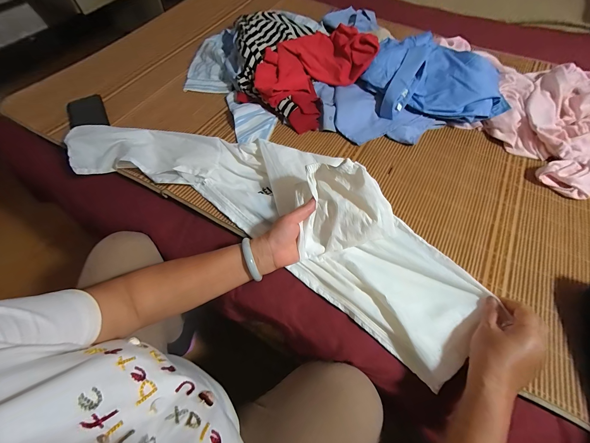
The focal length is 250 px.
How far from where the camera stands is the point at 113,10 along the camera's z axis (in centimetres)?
137.0

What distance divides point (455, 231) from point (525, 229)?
15.3 cm

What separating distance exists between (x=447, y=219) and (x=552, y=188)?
278 mm

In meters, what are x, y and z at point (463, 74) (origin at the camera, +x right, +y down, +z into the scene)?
(0.422, -0.369, 0.629)

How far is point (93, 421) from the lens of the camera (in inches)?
8.14

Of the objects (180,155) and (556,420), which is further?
(180,155)

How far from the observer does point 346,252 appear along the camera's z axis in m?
0.458

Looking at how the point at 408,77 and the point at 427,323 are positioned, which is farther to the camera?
the point at 408,77

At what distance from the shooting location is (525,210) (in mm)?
543

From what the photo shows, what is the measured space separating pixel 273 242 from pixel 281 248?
17 millimetres

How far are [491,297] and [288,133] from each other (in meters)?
0.529

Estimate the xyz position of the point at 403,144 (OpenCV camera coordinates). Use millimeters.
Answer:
(267, -190, 616)

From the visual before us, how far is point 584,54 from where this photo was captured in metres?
0.895

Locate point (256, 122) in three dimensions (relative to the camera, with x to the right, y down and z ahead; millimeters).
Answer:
(-96, -249, 632)

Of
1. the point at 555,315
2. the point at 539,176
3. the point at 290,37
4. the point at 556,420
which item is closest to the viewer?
the point at 556,420

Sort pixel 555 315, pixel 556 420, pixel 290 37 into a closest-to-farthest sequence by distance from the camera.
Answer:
pixel 556 420 < pixel 555 315 < pixel 290 37

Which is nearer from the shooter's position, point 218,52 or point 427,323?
point 427,323

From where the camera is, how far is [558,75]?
67.3cm

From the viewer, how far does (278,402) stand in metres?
0.382

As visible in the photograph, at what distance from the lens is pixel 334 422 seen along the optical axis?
33.8 cm

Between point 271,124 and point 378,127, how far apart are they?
0.274 m

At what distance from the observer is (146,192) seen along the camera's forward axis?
604 mm

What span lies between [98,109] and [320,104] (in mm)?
582
